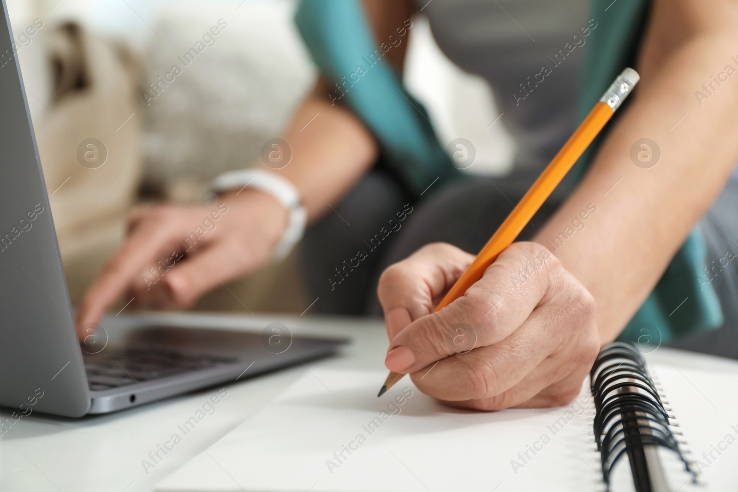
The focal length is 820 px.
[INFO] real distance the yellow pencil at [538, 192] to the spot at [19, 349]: 22 centimetres
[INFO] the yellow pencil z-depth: 35 centimetres
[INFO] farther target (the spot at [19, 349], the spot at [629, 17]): the spot at [629, 17]
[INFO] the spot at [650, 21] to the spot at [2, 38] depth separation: 15 centimetres
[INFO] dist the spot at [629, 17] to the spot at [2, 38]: 33 centimetres
